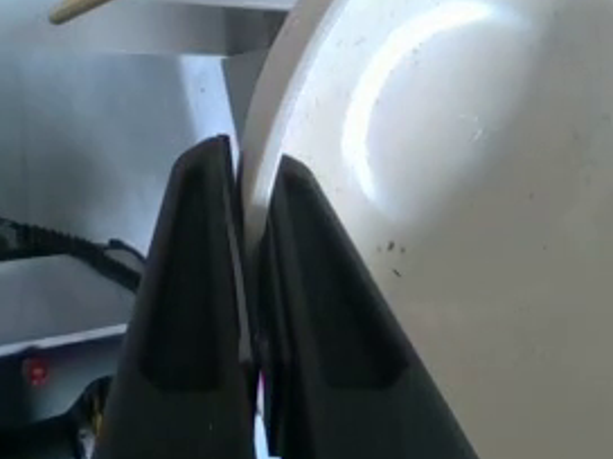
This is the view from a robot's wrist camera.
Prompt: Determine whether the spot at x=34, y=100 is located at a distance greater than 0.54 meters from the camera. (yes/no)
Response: yes

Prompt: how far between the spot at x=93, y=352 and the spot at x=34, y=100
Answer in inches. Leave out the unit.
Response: 14.5

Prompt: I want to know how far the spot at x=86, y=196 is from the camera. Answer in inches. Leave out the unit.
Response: 39.1

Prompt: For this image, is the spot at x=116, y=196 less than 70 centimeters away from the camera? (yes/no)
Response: no

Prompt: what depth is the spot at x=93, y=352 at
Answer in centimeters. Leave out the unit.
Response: 76.9

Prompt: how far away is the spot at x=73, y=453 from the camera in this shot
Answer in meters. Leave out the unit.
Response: 0.775

